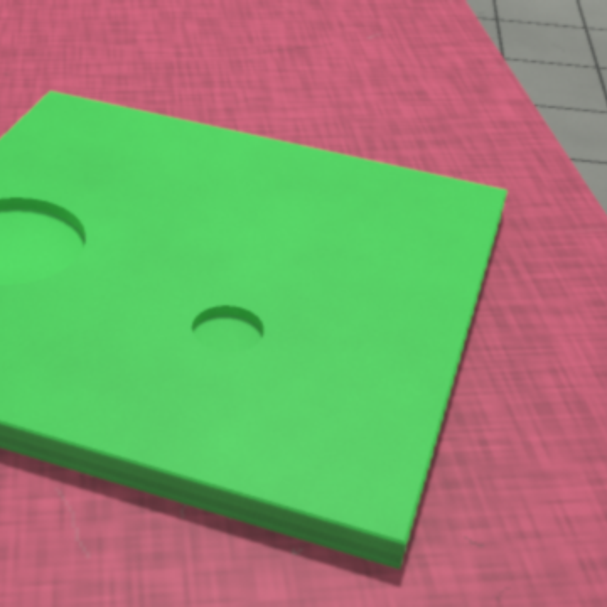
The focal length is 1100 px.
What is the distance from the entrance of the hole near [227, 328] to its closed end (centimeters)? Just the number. 0.3
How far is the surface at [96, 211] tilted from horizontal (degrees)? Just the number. 0
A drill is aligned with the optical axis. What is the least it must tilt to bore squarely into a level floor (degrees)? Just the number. 52
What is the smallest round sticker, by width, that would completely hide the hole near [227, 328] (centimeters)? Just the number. 1.8
